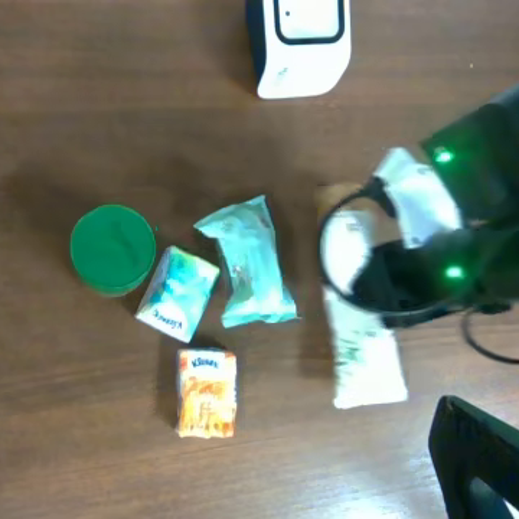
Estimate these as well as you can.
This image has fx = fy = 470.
How close are the fingertips to the green screw lid seen at x=113, y=244, distance-wise, in inches? Format: JSON Answer: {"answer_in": 11.0}
how far forward along the approach axis is the teal packet seen at x=238, y=225 relative to the finger tips
Measure in inches. Format: JSON Answer: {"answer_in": 12.8}
I need to line up with the teal packet seen at x=238, y=225. How far sideways, in inches? Format: JSON Positive means right. Answer: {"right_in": 1.2}
